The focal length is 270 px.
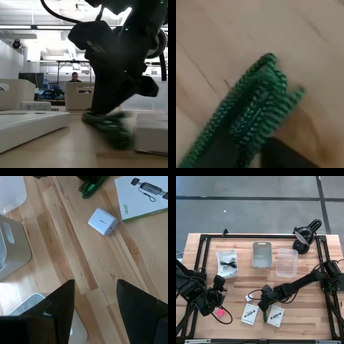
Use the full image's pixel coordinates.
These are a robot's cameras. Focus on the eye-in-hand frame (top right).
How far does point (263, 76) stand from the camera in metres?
0.108

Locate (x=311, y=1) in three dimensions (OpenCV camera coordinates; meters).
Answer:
(0.020, -0.033, 0.113)

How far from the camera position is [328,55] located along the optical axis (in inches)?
4.38

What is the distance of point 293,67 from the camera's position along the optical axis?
0.114m

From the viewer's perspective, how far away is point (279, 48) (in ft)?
0.378

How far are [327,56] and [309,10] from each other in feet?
0.066

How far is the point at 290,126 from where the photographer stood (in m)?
0.113

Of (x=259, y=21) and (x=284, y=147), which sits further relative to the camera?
(x=259, y=21)

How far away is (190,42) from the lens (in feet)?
0.405

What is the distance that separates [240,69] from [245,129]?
0.089ft

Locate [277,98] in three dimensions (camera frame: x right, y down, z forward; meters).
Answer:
(0.006, 0.006, 0.107)

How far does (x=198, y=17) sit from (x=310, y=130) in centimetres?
7.0

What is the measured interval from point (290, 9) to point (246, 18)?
0.062 feet

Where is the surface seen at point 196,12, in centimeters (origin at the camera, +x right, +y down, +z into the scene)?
(-2.9, -3.3, 12.3)

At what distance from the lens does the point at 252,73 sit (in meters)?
0.114

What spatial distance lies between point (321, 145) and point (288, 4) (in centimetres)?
5.9

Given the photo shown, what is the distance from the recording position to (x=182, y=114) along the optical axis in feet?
0.404

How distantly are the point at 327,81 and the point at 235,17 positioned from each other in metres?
0.047

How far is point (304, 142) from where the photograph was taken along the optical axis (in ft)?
0.367

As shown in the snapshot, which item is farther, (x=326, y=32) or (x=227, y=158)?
(x=326, y=32)
